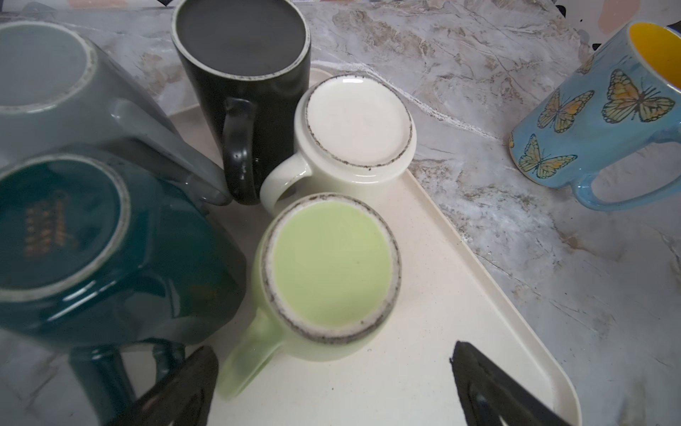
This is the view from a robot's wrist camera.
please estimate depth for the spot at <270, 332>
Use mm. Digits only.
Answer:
91
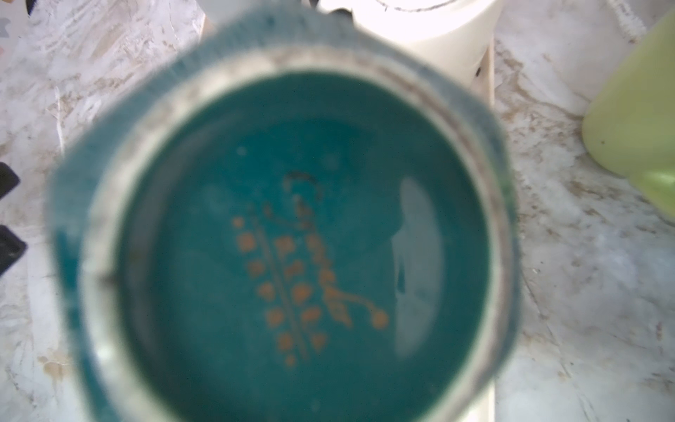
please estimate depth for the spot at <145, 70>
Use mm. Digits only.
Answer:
286
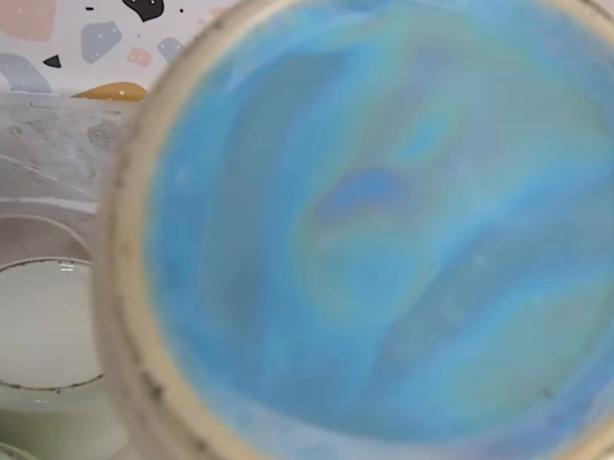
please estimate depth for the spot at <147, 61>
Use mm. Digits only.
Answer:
526
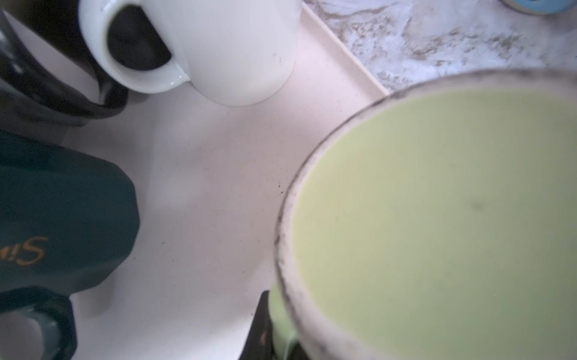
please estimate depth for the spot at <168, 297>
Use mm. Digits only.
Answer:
124
